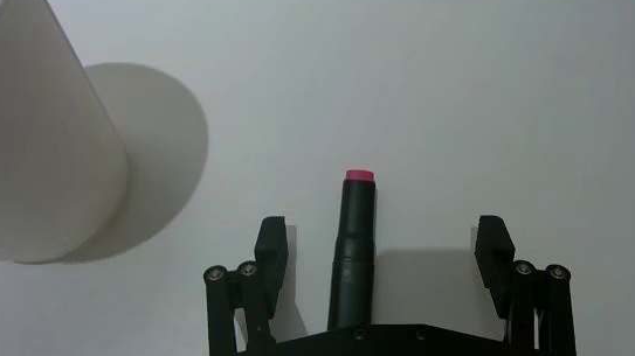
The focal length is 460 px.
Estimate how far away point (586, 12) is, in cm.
26.0
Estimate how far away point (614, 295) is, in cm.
18.7
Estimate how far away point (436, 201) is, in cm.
20.0
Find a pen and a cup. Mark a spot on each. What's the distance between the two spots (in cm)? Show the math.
Pen: at (353, 229), depth ≈ 17.6 cm
Cup: at (29, 111), depth ≈ 11.3 cm
Gap across the image ≈ 9.1 cm
Depth gap = 17.6 - 11.3 = 6.3 cm
Straight-line distance = sqrt(gap across the image^2 + depth gap^2) = sqrt(9.1^2 + 6.3^2) = 11.1 cm
